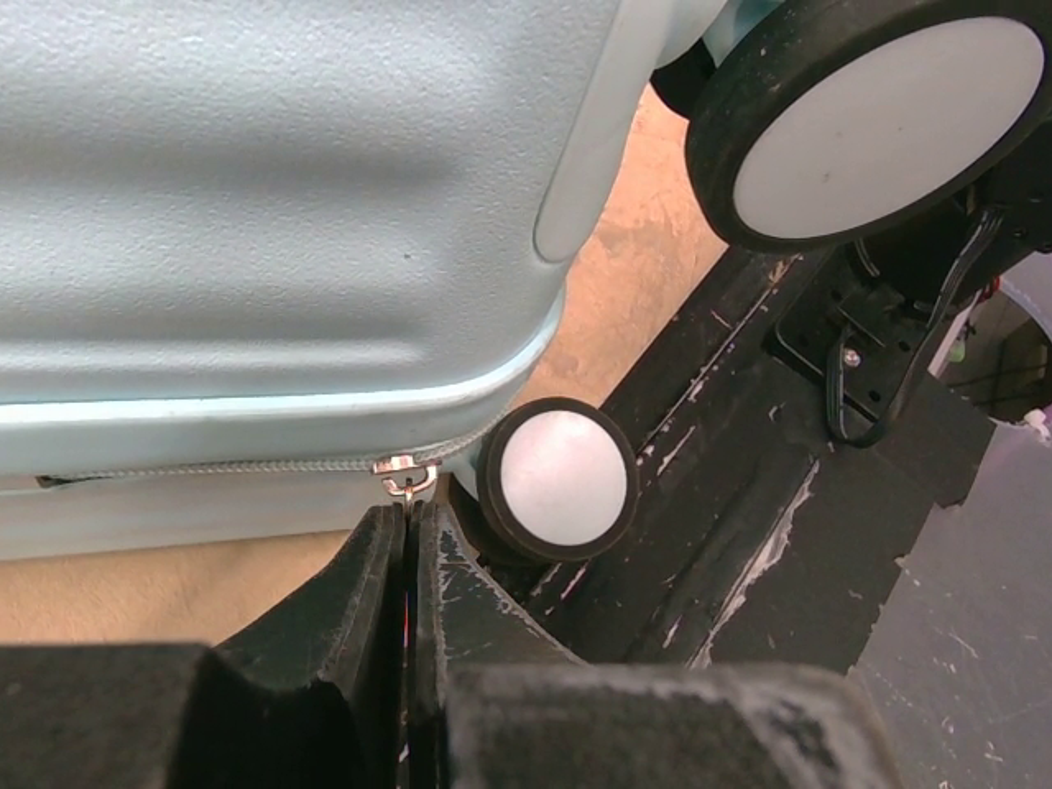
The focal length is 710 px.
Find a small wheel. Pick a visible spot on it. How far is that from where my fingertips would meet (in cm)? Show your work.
Where the fingertips would meet: pixel (414, 521), depth ≈ 14.8 cm
Small wheel: pixel (559, 484), depth ≈ 23.6 cm
Forward = object depth - fingertip depth = 23.6 - 14.8 = 8.8 cm
Right of the fingertips ≈ 4.4 cm
Down from the fingertips ≈ 0.3 cm
Total distance = sqrt(forward^2 + right^2 + down^2) = sqrt(8.8^2 + 4.4^2 + 0.3^2) = 9.8 cm
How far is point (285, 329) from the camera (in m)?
0.120
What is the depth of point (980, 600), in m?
0.292
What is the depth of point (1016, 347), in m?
0.375
